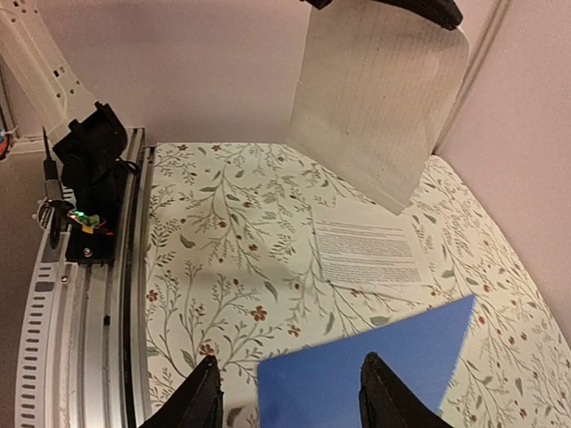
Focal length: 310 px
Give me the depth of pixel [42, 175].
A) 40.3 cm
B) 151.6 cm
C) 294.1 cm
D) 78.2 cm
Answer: A
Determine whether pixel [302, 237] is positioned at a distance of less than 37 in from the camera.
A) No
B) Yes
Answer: B
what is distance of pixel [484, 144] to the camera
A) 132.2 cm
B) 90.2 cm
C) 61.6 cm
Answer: C
